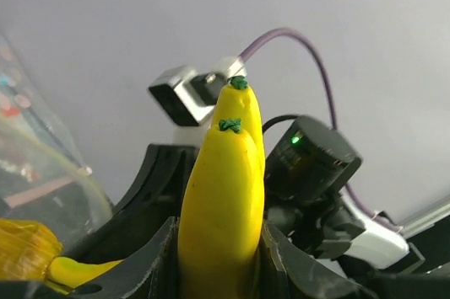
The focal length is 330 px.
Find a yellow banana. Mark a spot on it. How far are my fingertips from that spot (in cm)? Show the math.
Where the fingertips would meet: at (220, 225), depth ~ 14.9 cm
Yellow banana: at (224, 196), depth ~ 10.3 cm
Ahead = object depth - fingertip depth = 10.3 - 14.9 = -4.6 cm
Right of the fingertips ~ 0.2 cm
Down from the fingertips ~ -1.5 cm
Straight-line distance = sqrt(ahead**2 + right**2 + down**2) = sqrt((-4.6)**2 + 0.2**2 + (-1.5)**2) = 4.8 cm
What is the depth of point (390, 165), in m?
0.766
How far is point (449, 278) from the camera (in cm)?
3.5
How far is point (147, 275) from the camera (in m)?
0.081
